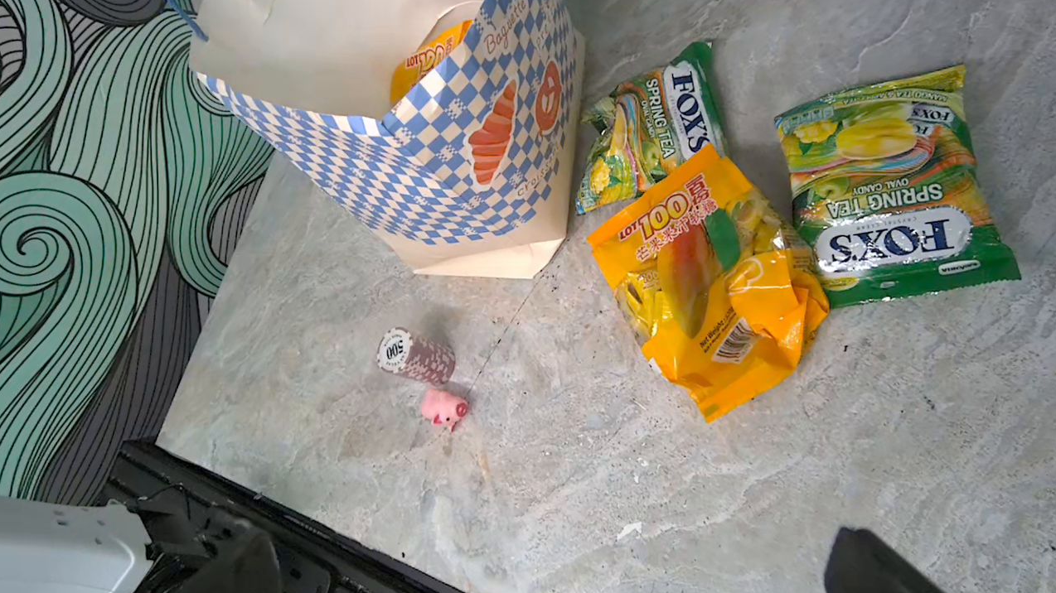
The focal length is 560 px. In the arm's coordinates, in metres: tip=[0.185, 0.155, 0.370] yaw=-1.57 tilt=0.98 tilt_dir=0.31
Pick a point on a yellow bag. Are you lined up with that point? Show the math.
Yellow bag: pixel (707, 268)
Where the gripper would land if it went straight down: (759, 535)
Error right in the image ≈ -0.003 m
Error up in the image ≈ 0.165 m
Image right, in the arm's axes = (cos(yaw), sin(yaw)) = (cos(-1.57), sin(-1.57)) = (0.001, -1.000)
Image up, in the arm's axes = (-sin(yaw), cos(yaw)) = (1.000, 0.001)
Move = error right * image right + error up * image up = -0.003 * (0.001, -1.000) + 0.165 * (1.000, 0.001) = (0.165, 0.003) m
Goal = tip + move = (0.185, 0.155) + (0.165, 0.003) = (0.350, 0.158) m
Distance to move = sqrt(0.165^2 + 0.003^2) = 0.165 m
Lined up (within 0.02 m)? 0.165 >= 0.02, so no
